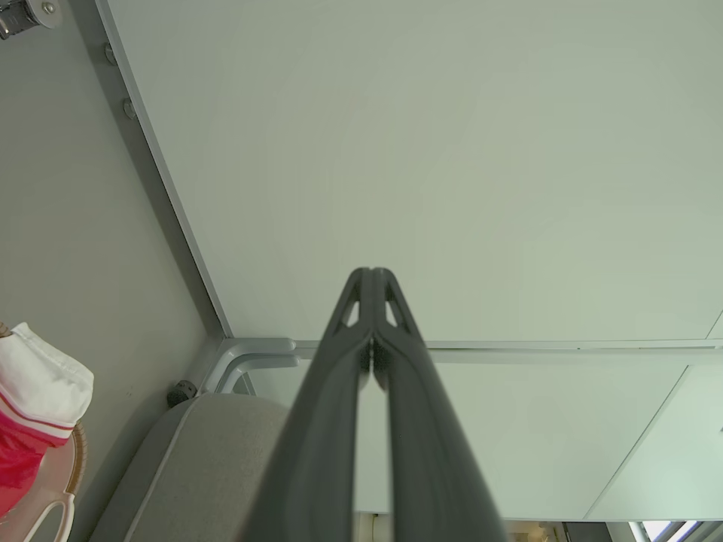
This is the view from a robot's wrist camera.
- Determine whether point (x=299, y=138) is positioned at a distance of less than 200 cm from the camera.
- yes
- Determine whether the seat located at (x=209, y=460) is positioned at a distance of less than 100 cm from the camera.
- yes
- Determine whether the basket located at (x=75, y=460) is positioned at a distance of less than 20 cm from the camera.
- no
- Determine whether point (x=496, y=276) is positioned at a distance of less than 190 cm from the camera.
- yes
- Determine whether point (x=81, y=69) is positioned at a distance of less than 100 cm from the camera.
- yes
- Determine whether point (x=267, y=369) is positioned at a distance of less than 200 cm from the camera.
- yes
